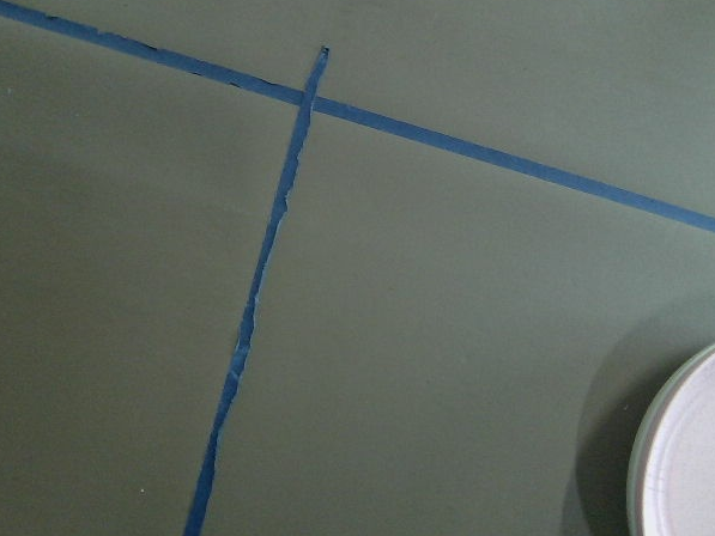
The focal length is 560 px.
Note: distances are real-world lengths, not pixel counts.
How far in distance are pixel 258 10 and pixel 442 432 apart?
295mm

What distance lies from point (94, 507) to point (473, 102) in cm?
34.7

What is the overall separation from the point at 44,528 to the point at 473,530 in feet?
0.853

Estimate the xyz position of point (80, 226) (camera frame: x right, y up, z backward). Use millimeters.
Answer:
(-168, 25, -338)

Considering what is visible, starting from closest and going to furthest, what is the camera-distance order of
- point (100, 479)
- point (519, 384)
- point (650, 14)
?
point (100, 479) → point (519, 384) → point (650, 14)

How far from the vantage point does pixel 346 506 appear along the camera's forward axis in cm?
34.6

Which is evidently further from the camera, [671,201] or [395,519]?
[671,201]

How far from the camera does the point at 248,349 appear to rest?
1.132 feet

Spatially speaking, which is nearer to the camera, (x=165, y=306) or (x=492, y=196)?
(x=165, y=306)

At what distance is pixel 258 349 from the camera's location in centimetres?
34.6

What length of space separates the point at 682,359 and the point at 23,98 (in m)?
0.457

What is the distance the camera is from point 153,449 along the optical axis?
33.5 centimetres

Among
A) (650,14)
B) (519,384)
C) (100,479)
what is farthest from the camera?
(650,14)

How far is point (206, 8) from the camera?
0.354 m

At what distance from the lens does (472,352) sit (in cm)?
36.1

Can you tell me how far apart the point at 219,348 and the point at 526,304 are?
200 millimetres

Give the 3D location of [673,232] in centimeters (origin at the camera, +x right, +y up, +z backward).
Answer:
(21.8, 2.4, -38.4)

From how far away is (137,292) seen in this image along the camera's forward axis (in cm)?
34.0

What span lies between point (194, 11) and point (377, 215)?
6.83 inches

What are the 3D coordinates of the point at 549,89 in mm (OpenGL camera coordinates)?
(130, 122, -379)

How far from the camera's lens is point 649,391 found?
0.373 meters

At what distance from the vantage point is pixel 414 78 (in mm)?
367
